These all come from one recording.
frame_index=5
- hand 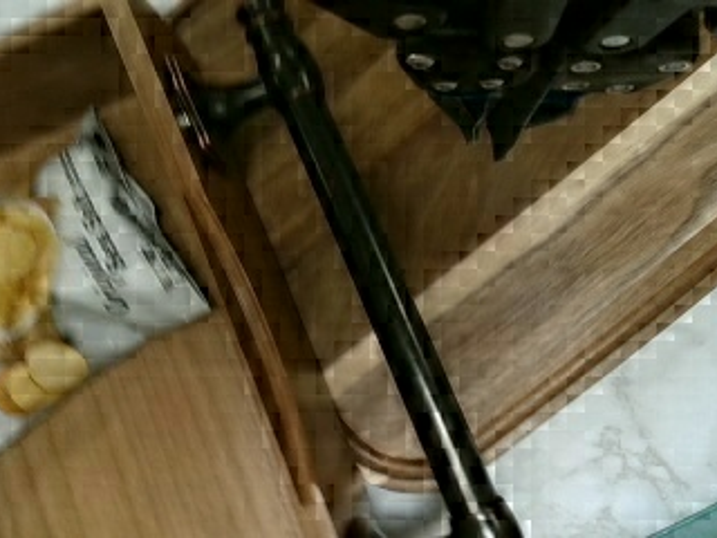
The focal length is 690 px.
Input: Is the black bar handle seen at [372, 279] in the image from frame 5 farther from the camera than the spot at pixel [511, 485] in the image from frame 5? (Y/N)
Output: N
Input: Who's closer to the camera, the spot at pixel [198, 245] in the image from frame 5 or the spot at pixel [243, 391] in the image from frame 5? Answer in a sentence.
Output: Weighing the spot at pixel [198, 245] in the image from frame 5 against the spot at pixel [243, 391] in the image from frame 5 for camera distance, the nearer is the spot at pixel [198, 245] in the image from frame 5.
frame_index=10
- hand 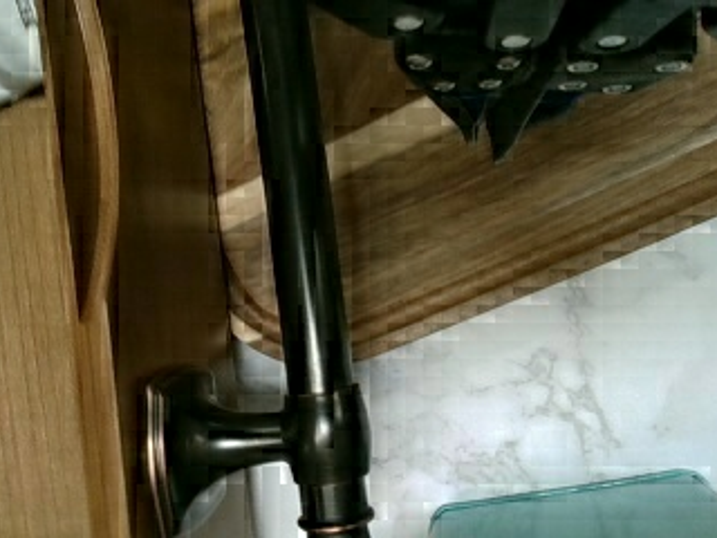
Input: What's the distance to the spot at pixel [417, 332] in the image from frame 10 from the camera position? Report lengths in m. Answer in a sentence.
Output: Along the camera's viewing axis, the spot at pixel [417, 332] in the image from frame 10 is 0.281 meters out.
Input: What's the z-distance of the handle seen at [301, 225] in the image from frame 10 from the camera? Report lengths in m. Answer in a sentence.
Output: Along the camera's viewing axis, the handle seen at [301, 225] in the image from frame 10 is 0.219 meters out.
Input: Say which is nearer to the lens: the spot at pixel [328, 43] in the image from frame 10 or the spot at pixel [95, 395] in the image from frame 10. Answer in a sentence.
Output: Looking at the spot at pixel [328, 43] in the image from frame 10 and the spot at pixel [95, 395] in the image from frame 10, the camera sits closer to the spot at pixel [95, 395] in the image from frame 10.
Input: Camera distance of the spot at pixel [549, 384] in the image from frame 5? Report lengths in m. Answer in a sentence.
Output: The distance from the camera to the spot at pixel [549, 384] in the image from frame 5 comes out to 0.354 meters.
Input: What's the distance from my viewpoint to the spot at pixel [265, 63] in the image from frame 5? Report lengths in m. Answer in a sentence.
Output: From the lens, the spot at pixel [265, 63] in the image from frame 5 is about 0.321 meters away.
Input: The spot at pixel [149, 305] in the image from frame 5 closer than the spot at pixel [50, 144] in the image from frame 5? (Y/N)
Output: Y
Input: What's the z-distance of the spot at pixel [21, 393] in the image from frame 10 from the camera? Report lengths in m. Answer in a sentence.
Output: The spot at pixel [21, 393] in the image from frame 10 sits 0.291 meters from the camera.
